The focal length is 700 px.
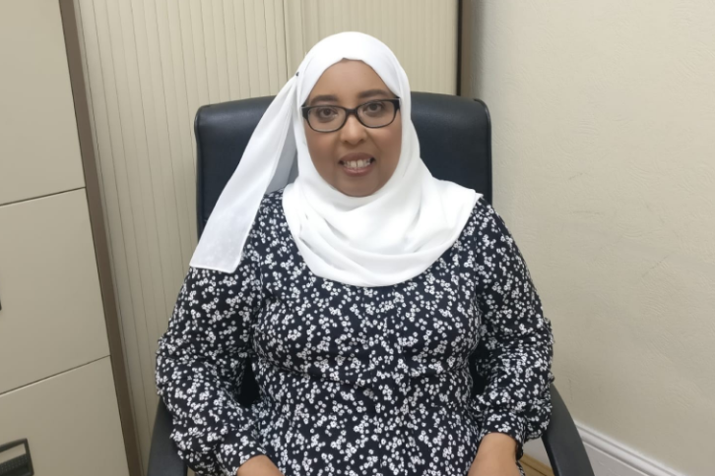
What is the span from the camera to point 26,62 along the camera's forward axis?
46.0 inches

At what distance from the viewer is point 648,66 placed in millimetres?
1505

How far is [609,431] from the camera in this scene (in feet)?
5.94

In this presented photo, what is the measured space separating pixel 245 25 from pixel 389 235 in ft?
1.98

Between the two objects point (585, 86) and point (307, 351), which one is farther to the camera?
point (585, 86)

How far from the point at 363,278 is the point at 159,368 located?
1.27 feet

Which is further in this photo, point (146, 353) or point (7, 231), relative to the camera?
point (146, 353)

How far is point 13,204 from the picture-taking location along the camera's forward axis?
3.95ft

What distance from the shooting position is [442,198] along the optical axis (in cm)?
132

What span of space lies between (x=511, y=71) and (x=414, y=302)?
84 centimetres

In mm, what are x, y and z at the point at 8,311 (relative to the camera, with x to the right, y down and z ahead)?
(-620, 130, 1244)

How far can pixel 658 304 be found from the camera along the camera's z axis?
1619mm

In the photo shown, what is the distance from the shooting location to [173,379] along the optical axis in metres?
1.18

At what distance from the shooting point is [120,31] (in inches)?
53.6

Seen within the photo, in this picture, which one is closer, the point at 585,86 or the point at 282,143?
the point at 282,143

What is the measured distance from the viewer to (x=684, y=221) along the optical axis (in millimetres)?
1523

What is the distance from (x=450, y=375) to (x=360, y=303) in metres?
0.21

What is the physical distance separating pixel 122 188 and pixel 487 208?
2.43 ft

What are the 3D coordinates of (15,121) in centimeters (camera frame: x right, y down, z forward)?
(-57, -20, 117)

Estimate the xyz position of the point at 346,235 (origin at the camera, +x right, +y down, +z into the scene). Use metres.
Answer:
(-0.02, 0.00, 1.25)

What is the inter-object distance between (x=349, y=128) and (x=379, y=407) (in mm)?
474
